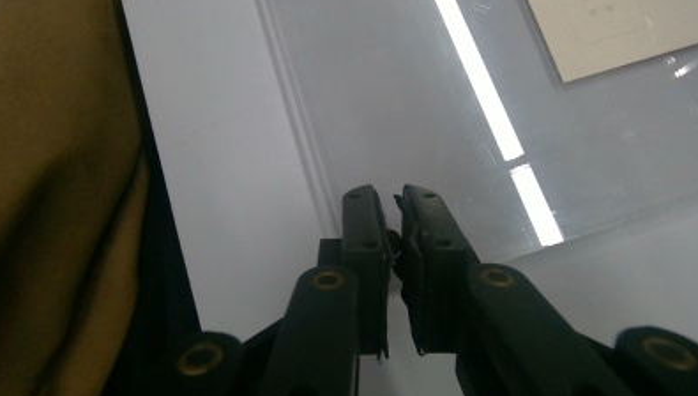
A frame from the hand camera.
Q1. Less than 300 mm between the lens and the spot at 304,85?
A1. Yep

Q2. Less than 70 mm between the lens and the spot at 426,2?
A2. Nope

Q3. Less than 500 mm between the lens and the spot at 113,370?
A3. Yep

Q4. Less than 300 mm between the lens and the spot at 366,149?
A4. Yep

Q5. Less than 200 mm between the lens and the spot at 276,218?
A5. Yep

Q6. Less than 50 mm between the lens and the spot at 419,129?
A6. Nope

